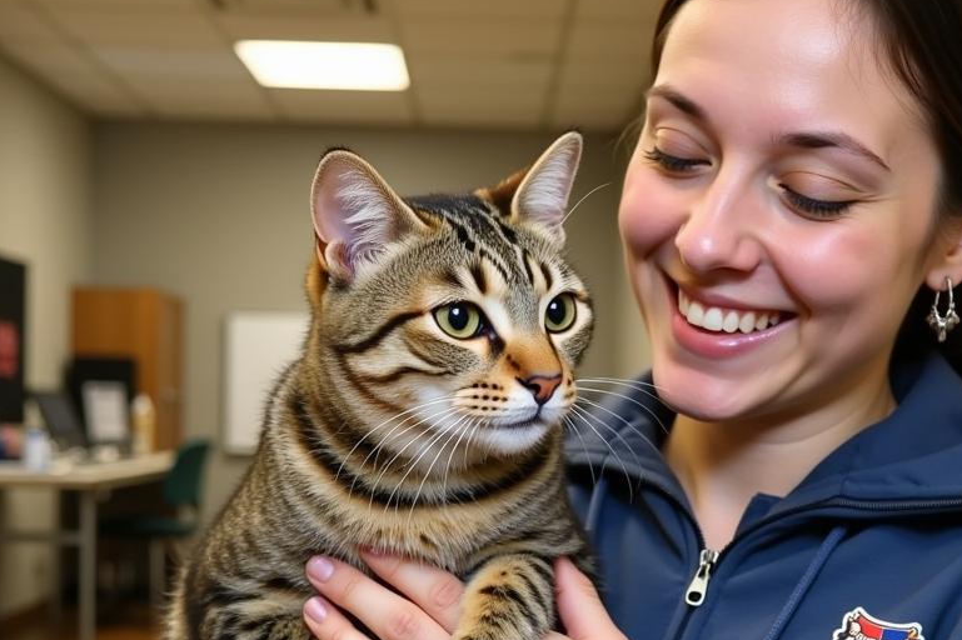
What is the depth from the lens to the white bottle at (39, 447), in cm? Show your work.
Edges: (36, 427), (36, 472)
True size parallel to the image plane ~ 22.4 cm
Apparent size = 472 - 427 = 45 px
Focal length ~ 1110 px
Distance from the camera = focal length * true size / apparent size = 1110 * 22.4 / 45 = 552.5 cm
